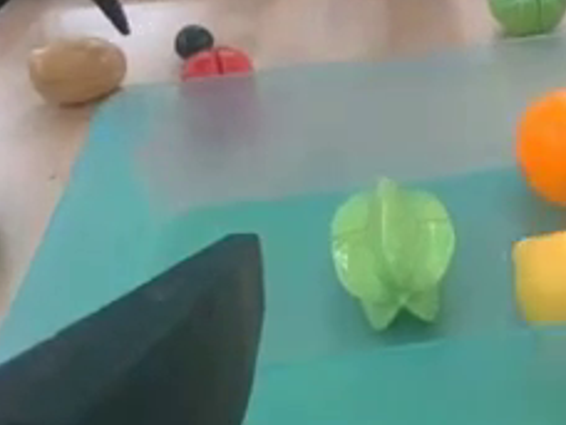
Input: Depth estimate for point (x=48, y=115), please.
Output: 52.6 cm.
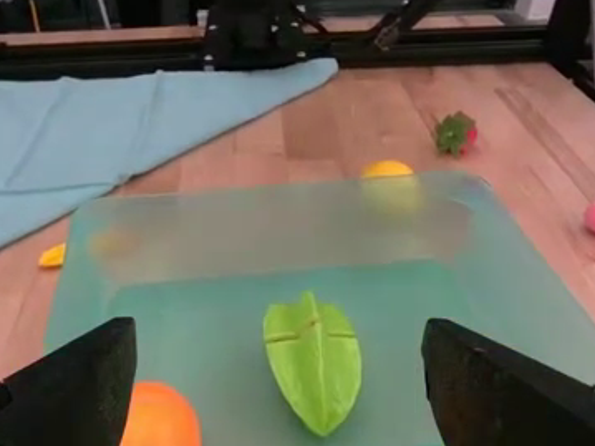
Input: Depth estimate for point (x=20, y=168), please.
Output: 46.2 cm.
